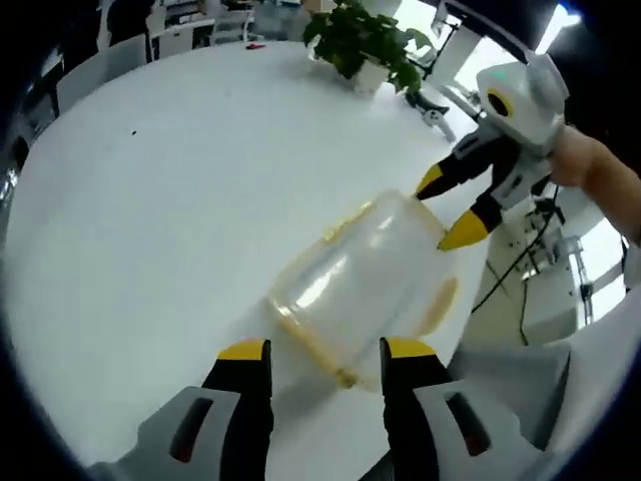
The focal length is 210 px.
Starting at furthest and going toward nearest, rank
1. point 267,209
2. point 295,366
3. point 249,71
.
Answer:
point 249,71 > point 267,209 > point 295,366

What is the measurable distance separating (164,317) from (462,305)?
0.381 meters

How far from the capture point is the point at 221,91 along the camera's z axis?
33.6 centimetres

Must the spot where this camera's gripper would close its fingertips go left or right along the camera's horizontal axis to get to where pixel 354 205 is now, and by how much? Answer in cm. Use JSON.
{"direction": "right", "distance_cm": 4.0}

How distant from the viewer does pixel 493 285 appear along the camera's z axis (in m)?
1.483

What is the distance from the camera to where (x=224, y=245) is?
203 millimetres

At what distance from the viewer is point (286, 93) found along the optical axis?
38.9 cm

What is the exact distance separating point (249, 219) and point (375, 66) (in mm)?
505

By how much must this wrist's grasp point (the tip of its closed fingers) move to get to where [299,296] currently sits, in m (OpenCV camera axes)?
(-0.022, 0.001, 0.070)

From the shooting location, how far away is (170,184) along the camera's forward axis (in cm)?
21.0

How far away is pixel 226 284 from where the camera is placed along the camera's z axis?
7.35 inches

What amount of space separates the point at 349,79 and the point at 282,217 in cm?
49.0

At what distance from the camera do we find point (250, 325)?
0.581ft

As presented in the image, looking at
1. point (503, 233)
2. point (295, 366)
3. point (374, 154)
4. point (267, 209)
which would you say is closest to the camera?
point (295, 366)

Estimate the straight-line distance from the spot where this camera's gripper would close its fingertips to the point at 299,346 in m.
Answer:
0.078

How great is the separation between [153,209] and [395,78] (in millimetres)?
636

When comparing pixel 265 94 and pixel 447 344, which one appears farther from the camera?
pixel 265 94

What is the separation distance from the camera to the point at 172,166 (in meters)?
0.222

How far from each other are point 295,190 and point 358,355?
204 mm

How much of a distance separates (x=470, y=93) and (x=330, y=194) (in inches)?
178.41

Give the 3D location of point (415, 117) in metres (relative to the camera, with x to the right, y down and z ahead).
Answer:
(0.289, -0.400, 0.562)

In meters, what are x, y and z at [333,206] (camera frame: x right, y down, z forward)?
(0.009, -0.044, 0.270)

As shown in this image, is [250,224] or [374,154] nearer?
[250,224]

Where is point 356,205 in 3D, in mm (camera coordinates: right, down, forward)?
(41, -48, 284)

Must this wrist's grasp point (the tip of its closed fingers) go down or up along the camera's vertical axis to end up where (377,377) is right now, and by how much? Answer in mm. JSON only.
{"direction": "down", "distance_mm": 87}

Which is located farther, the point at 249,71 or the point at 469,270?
the point at 249,71

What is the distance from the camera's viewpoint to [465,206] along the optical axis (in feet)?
1.299
